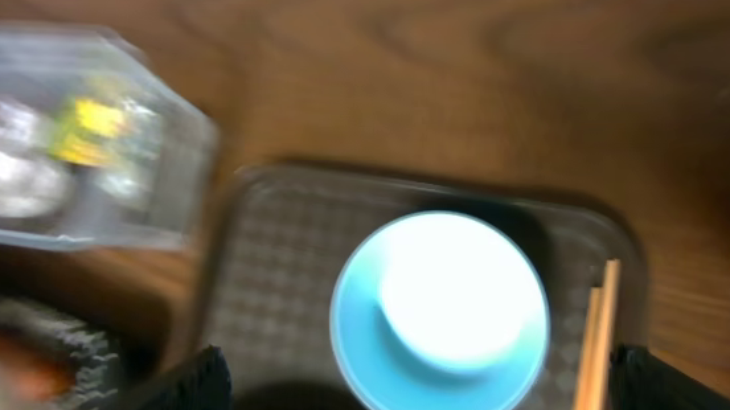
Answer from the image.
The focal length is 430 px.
(1) Left/right offset of the small light-blue round bowl at pixel (441, 323) with respect to the end effector, in metres? Just the number. Positive means right.
Solution: +0.019
(2) Does the TCP fall short of the small light-blue round bowl at pixel (441, 323) after 0.12 metres along its heading? (yes/no)
Solution: yes
